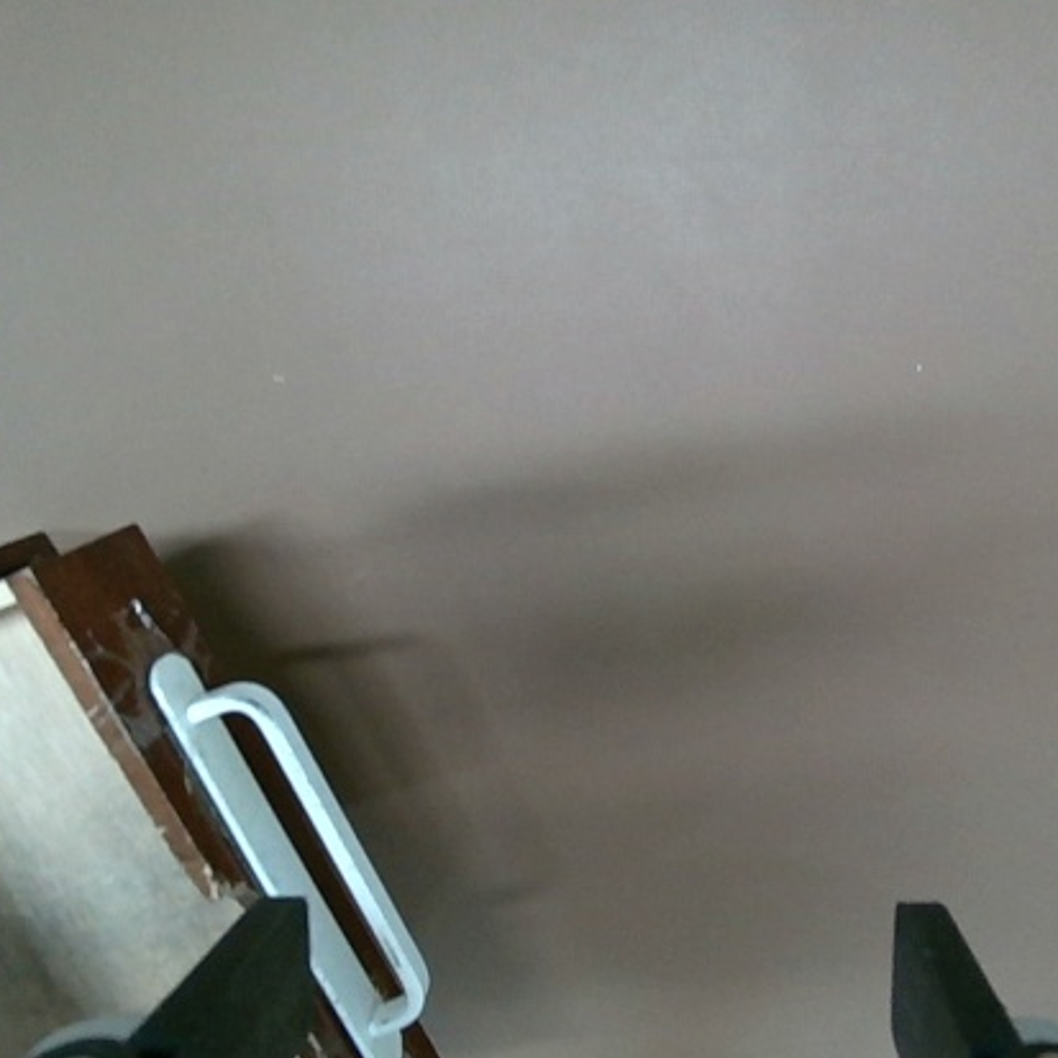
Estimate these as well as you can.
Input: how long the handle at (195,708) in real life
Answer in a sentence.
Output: Lengthwise, the handle at (195,708) comes in at around 17.1 cm.
